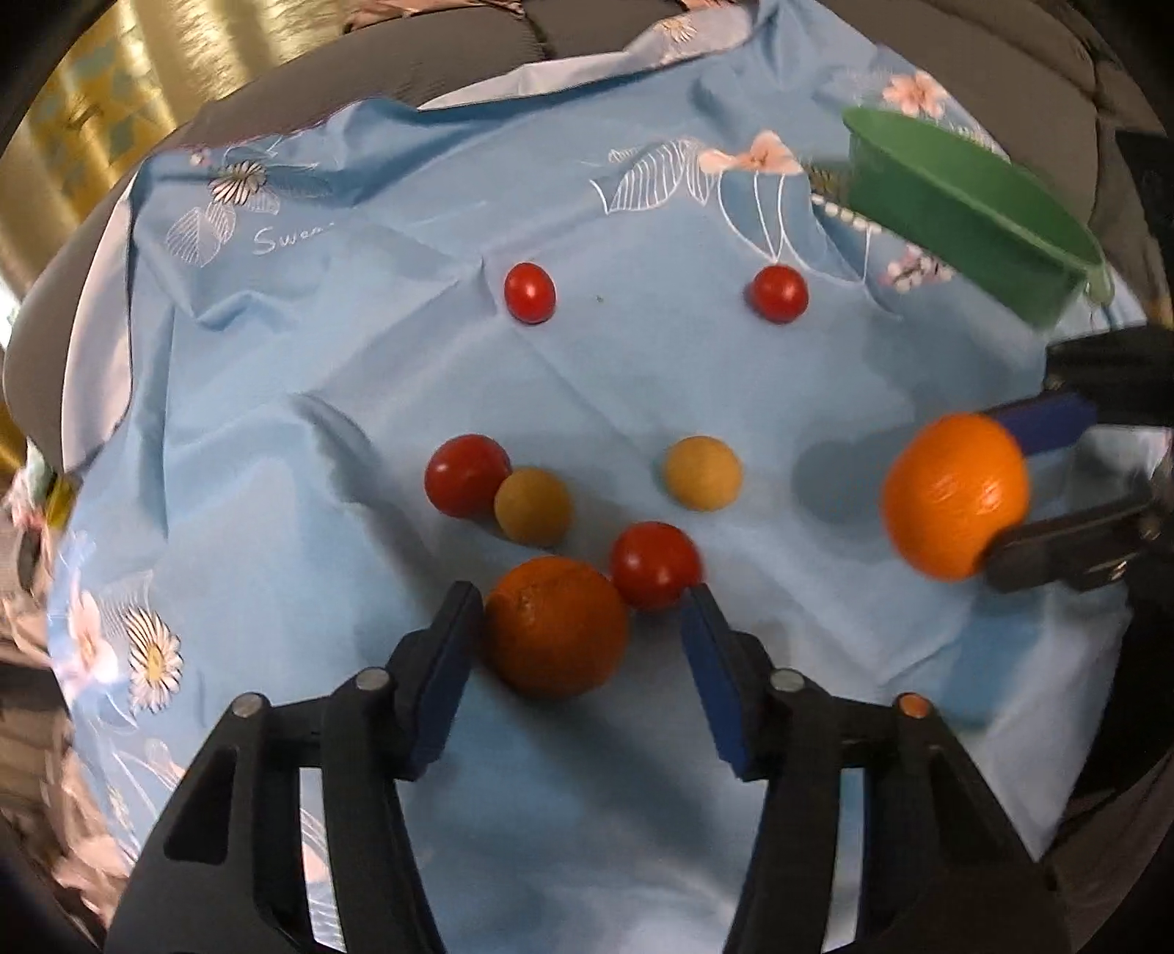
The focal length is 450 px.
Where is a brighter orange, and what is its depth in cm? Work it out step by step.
Location: (556, 621)
Edge pixels: (486, 627), (628, 627)
Span in the image = 628 - 486 = 142 px
True span ~ 3.7 cm
Depth = focal length * true span / span in the image = 450 * 3.7 / 142 = 11.7 cm
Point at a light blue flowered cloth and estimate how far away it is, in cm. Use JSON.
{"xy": [320, 326], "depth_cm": 19.6}
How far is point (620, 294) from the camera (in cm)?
21.4
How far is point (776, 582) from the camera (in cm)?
14.0
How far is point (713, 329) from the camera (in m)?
0.196
